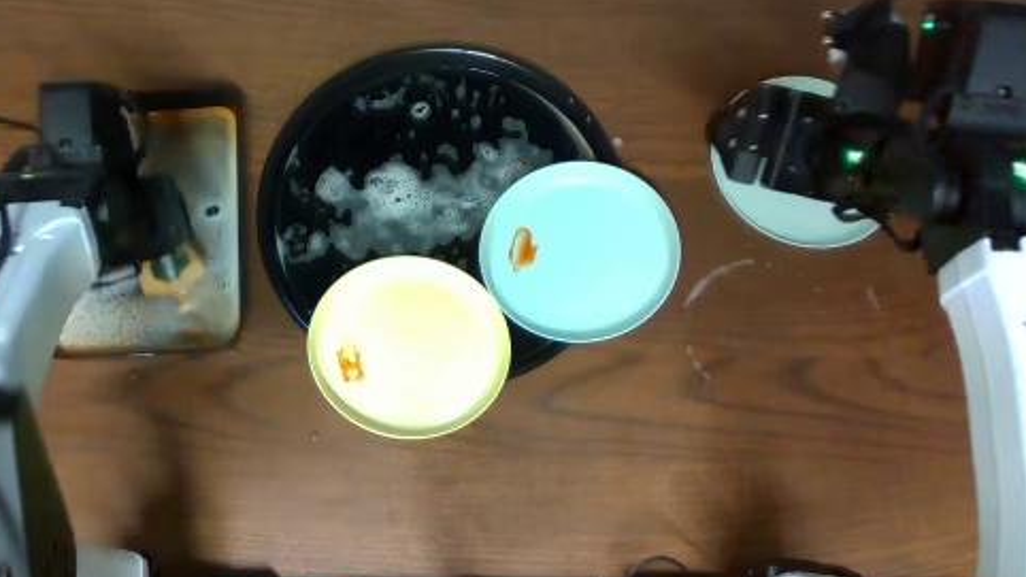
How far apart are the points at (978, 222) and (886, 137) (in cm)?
13.6
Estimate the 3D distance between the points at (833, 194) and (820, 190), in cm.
1.1
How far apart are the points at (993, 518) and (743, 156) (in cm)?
28.0
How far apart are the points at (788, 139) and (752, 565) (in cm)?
32.0
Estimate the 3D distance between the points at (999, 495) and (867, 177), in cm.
22.0
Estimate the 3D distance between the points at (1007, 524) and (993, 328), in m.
0.089
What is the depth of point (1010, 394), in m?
0.440
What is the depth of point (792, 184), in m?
0.635
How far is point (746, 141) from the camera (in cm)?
64.8
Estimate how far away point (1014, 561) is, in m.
0.417
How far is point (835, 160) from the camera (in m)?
0.613
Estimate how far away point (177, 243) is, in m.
0.809
